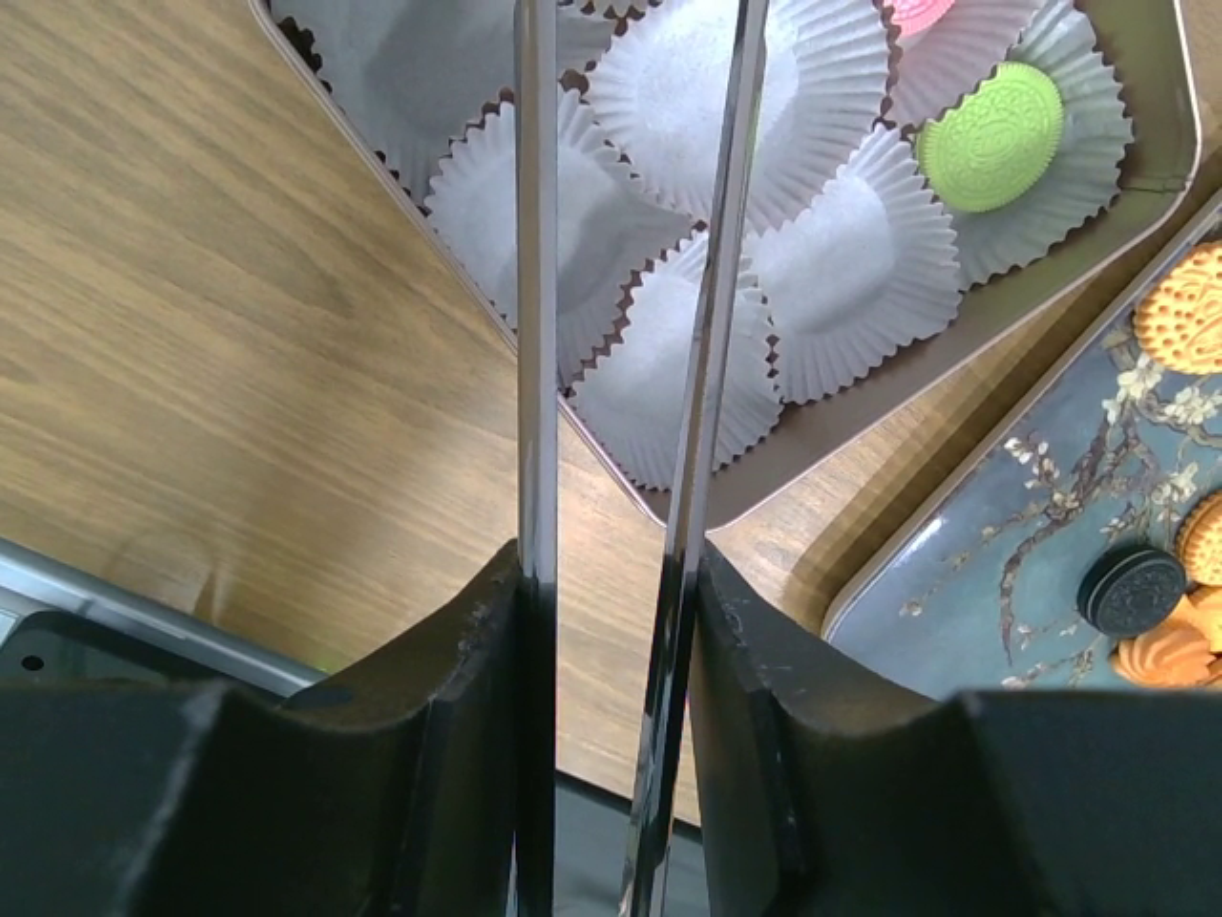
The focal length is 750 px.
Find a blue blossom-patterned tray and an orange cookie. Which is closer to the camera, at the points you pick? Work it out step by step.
Blue blossom-patterned tray: at (1104, 457), depth ≈ 31.0 cm
Orange cookie: at (1177, 323), depth ≈ 27.3 cm
Compare the depths: 27.3 < 31.0
Closer to the camera: orange cookie
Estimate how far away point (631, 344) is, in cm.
24.3
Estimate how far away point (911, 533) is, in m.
0.304
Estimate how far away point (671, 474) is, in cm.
24.6
